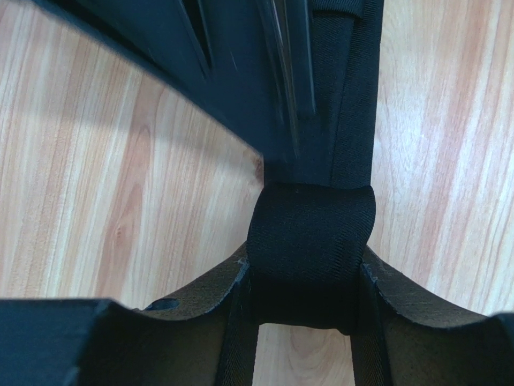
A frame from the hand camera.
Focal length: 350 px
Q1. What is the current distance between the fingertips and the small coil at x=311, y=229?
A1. roughly 41 mm

